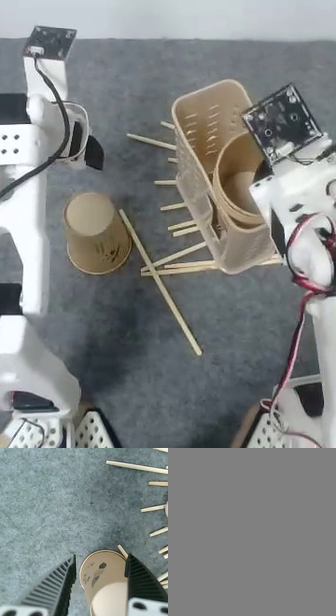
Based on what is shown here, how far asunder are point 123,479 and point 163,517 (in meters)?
0.07

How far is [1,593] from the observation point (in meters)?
0.23

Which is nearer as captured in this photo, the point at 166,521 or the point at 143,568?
the point at 143,568

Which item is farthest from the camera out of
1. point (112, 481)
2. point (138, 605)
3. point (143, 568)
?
point (112, 481)

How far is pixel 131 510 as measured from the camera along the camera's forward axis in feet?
0.61

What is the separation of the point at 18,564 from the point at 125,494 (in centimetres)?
16.5

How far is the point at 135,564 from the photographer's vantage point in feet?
0.36

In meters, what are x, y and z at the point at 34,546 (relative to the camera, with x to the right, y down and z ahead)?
(-0.065, 0.019, 0.210)

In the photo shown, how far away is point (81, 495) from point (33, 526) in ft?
0.24

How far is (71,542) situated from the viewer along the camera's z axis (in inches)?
8.04

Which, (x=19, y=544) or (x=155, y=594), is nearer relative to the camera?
(x=155, y=594)

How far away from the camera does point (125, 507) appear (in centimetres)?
18.5

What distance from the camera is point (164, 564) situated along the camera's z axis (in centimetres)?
20.2

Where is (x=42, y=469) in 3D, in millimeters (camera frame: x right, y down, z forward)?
(-46, -70, 179)

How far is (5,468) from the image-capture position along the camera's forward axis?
18.7 cm

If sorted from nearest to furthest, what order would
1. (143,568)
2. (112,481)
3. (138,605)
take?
(138,605), (143,568), (112,481)

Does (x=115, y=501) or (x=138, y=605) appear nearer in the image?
(x=138, y=605)

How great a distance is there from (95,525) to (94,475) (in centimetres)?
5.8

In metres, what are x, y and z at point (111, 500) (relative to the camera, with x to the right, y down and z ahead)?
(0.032, -0.037, 0.183)

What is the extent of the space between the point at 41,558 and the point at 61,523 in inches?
2.21

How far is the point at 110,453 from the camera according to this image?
17.1 cm

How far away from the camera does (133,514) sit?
18.7 centimetres

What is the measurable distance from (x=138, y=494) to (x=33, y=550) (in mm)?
149
